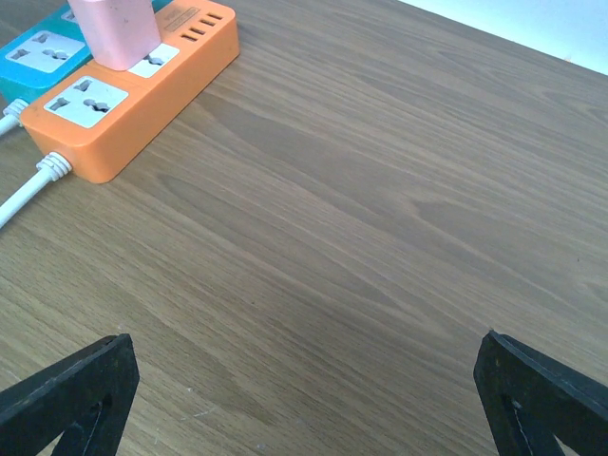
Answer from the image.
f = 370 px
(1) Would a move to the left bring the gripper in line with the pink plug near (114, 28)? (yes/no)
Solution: yes
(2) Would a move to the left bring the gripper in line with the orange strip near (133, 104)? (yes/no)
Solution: yes
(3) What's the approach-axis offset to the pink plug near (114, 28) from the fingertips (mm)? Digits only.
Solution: 163
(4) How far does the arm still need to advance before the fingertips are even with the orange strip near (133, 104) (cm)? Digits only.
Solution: 15.1
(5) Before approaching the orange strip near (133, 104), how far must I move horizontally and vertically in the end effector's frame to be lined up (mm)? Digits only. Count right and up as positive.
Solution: -99, 43
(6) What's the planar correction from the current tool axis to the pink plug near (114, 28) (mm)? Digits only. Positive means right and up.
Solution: -108, 82
